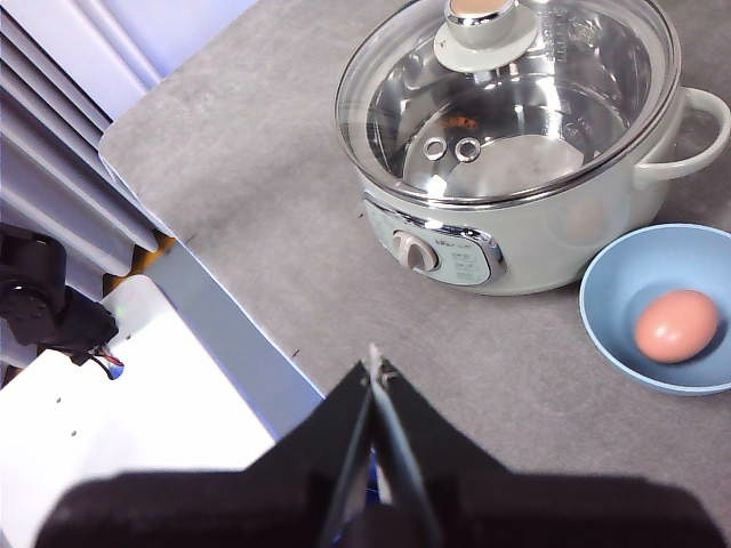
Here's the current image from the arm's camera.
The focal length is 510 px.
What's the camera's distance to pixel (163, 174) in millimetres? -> 672
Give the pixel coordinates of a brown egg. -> (676, 327)
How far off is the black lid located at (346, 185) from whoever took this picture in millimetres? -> can't see any black lid
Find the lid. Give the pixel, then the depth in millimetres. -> (507, 97), 457 millimetres
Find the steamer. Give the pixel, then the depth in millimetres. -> (548, 223), 332 millimetres
